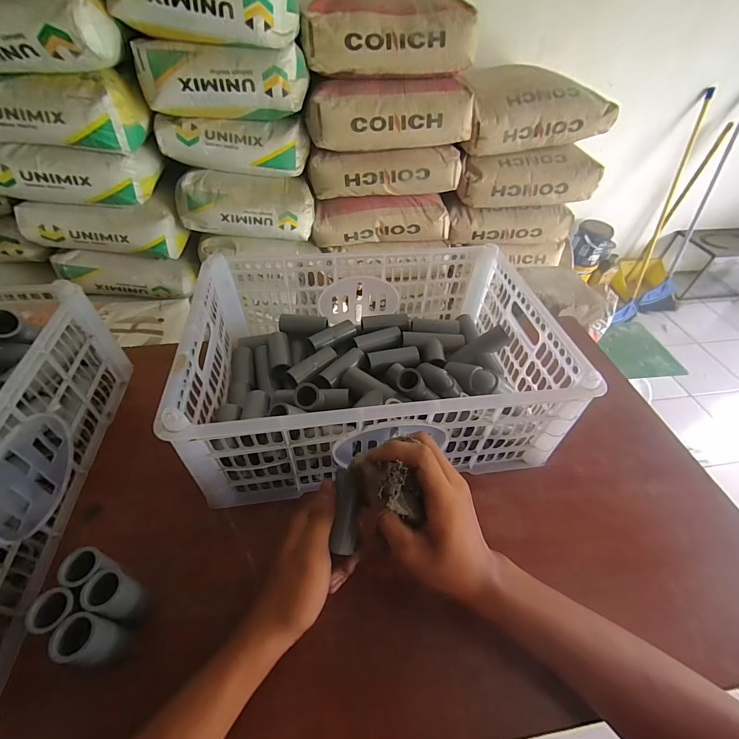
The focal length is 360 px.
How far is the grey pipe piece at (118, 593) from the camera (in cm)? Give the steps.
Opposite edges: (79, 597), (149, 597)
Real span ~ 5.8 cm
Apparent span = 149 - 79 = 70 px
Distance = focal length * real span / apparent span = 360 * 5.8 / 70 = 29.8 cm
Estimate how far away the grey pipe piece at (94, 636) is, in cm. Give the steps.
Opposite edges: (49, 637), (128, 644)
Real span ~ 6.0 cm
Apparent span = sqrt((128 - 49)**2 + (644 - 637)**2) = 79 px
Distance = focal length * real span / apparent span = 360 * 6.0 / 79 = 27.3 cm
